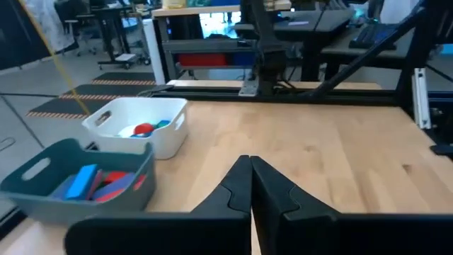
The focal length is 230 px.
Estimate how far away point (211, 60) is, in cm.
265.1
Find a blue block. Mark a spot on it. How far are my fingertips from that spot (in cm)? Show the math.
Where the fingertips would meet: at (249, 170), depth ≈ 11.0 cm
Blue block: at (79, 190), depth ≈ 35.8 cm
Forward = object depth - fingertip depth = 35.8 - 11.0 = 24.8 cm
Right of the fingertips ≈ -24.4 cm
Down from the fingertips ≈ 7.5 cm
Distance = √(forward² + right² + down²) = √(24.8² + (-24.4)² + 7.5²) = 35.6 cm
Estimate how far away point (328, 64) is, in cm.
96.6
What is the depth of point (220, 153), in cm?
49.2
